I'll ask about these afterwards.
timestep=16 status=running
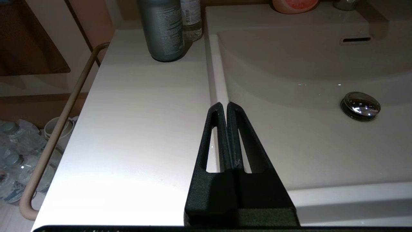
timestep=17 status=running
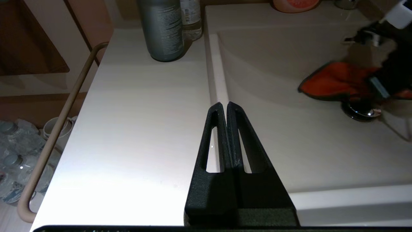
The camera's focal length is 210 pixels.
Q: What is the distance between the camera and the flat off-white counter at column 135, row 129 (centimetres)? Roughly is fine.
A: 32
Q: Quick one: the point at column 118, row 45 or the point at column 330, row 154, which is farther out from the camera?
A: point at column 118, row 45
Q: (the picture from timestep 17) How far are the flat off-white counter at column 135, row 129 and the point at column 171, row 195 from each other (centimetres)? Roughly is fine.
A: 12
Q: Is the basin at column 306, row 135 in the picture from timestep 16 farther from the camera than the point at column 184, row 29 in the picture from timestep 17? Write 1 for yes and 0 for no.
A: 0
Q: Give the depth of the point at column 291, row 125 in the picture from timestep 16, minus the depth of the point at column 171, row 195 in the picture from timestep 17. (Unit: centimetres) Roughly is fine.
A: 14
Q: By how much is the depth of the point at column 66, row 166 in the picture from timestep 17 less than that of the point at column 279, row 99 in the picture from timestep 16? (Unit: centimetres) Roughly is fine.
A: 15
